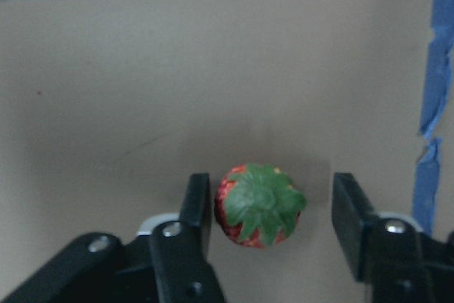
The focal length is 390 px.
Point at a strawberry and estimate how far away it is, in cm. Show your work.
Pixel: (258, 203)
Endpoints: (218, 187), (296, 223)
Span in pixels = √((296 − 218)² + (223 − 187)²) = 86 px
Real span ≈ 3.0 cm
Depth = focal length × real span ÷ span in pixels = 390 × 3.0 ÷ 86 = 13.6 cm
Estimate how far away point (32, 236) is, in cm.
16.4
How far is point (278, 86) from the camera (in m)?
0.145
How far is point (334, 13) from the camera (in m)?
0.138
